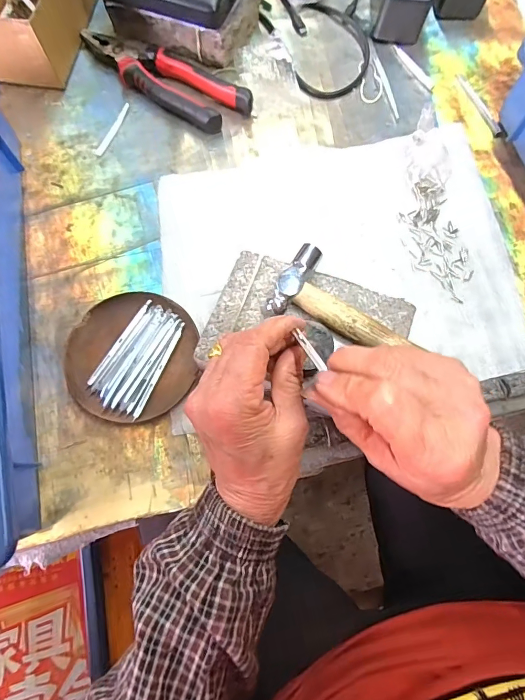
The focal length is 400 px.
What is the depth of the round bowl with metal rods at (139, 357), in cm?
35.9
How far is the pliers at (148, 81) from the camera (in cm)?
44.6
